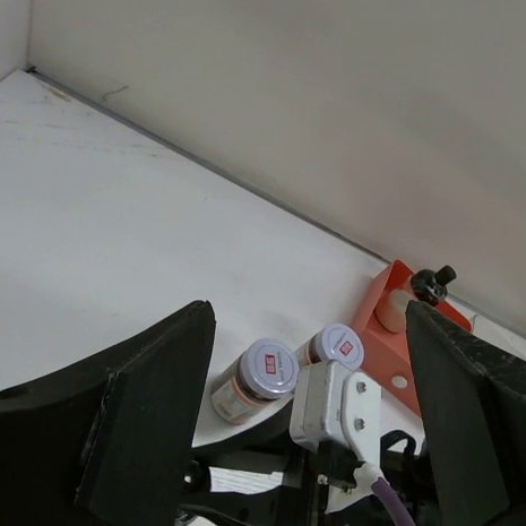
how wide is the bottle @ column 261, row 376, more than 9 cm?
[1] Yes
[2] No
2
